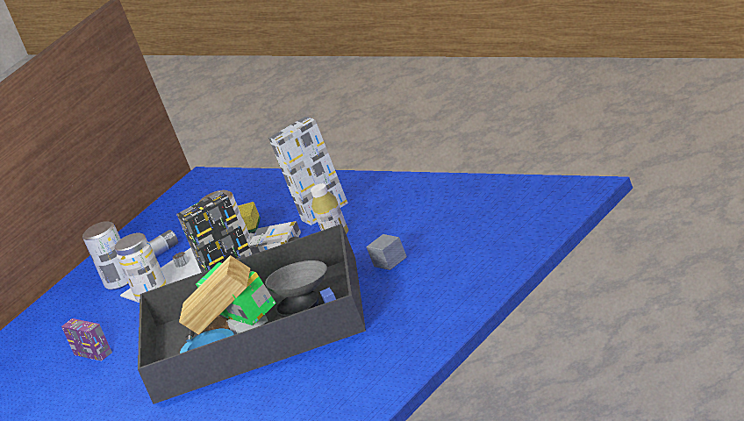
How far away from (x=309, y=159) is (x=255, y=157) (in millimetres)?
2492

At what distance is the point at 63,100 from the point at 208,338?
77.6 cm

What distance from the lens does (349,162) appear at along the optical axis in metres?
7.22

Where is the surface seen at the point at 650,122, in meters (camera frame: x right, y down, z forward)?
(0.727, -0.230, 6.790)

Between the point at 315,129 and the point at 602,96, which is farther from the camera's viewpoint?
the point at 602,96

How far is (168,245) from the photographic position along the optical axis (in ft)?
16.89

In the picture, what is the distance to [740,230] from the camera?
6107 millimetres

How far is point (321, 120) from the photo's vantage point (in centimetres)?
755.6

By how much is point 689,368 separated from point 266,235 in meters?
1.14

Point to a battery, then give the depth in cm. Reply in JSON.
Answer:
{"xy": [163, 242], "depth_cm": 514.4}

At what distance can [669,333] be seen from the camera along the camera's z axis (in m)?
5.80

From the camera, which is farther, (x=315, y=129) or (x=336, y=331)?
(x=315, y=129)

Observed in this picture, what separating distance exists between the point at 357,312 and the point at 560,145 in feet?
7.82

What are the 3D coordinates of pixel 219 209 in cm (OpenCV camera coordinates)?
(-28.3, -0.2, 483.9)

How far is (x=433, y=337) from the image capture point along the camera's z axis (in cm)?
446.7

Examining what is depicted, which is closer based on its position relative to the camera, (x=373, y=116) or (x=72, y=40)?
(x=72, y=40)

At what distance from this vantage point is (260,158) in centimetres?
746.7

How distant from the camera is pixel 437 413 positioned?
584.0cm
